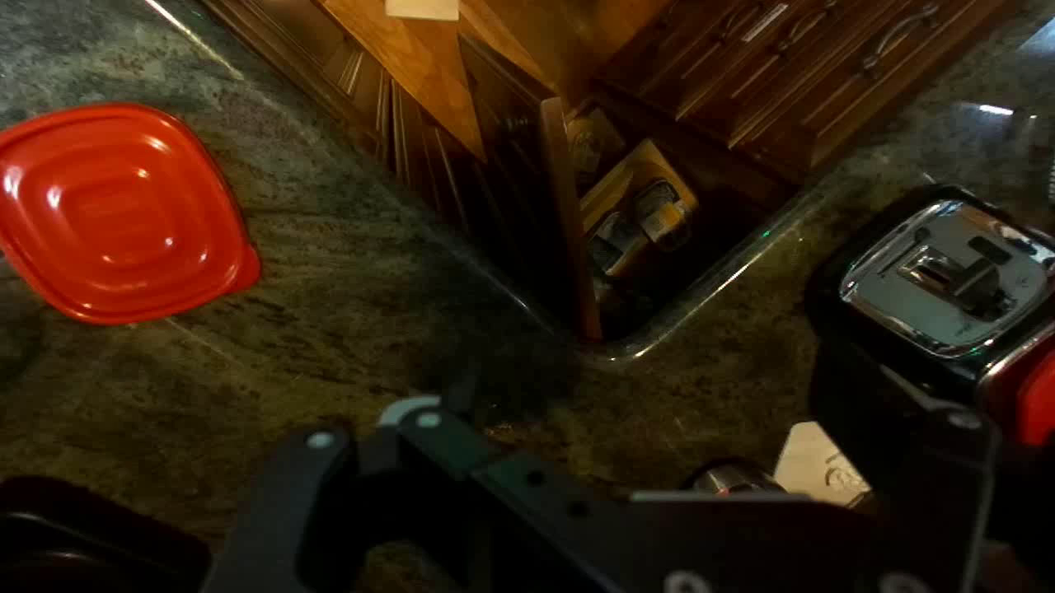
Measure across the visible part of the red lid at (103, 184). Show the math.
True span ≈ 15.9 cm
Endpoints: (75, 109), (153, 318)
Span in pixels = sqrt((153 - 75)^2 + (318 - 109)^2) = 223 px
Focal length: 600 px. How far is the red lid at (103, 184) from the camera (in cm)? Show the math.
Distance = focal length * true span / span in pixels = 600 * 15.9 / 223 = 42.8 cm
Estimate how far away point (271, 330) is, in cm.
51.1
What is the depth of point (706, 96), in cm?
87.4
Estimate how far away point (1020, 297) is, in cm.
45.4
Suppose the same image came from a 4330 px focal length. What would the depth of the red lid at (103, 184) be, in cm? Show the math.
Distance = focal length * true span / span in pixels = 4330 * 15.9 / 223 = 308.7 cm
